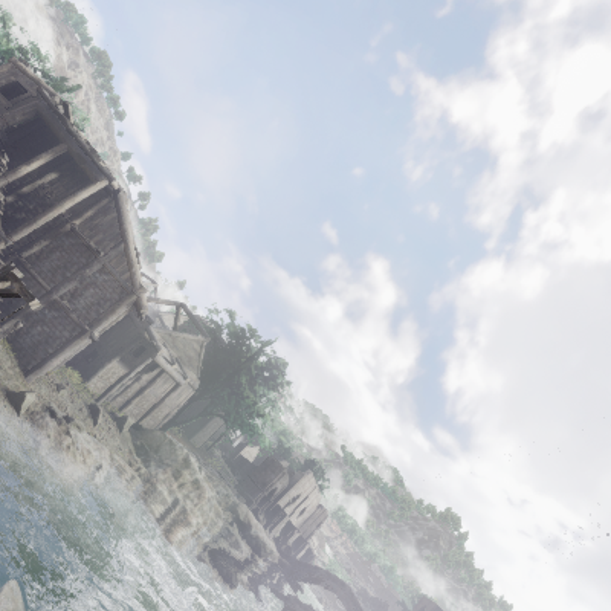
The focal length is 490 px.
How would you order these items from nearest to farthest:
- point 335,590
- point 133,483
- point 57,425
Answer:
point 57,425, point 133,483, point 335,590

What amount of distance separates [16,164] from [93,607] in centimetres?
2093

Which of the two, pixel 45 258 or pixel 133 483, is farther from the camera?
pixel 133 483

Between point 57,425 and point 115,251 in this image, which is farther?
point 115,251

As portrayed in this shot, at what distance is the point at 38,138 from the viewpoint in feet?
88.1

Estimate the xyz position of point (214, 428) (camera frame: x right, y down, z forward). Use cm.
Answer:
(-1021, 1427, 5711)

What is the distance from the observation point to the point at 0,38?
99.7 ft

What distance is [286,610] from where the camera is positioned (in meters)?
45.6

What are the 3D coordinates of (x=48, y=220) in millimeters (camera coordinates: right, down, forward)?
(-11984, -3934, 24455)

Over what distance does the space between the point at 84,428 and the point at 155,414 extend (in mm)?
15472

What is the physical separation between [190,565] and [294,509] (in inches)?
1959

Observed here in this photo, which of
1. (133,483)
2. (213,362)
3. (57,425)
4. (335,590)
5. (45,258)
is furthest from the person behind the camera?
(335,590)

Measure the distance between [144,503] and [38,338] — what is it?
12098mm

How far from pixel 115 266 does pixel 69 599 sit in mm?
15974

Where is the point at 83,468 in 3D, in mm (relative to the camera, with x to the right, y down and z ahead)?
(-10282, 7673, 23783)

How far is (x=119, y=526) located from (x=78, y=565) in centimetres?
669

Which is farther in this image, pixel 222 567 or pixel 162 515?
pixel 222 567

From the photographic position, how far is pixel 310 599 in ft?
232

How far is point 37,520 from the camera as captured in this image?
712 inches

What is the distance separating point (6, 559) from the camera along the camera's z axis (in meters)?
15.0

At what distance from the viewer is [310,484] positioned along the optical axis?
252ft

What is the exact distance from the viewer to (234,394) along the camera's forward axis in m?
47.9

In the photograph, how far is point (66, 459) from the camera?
76.3 feet
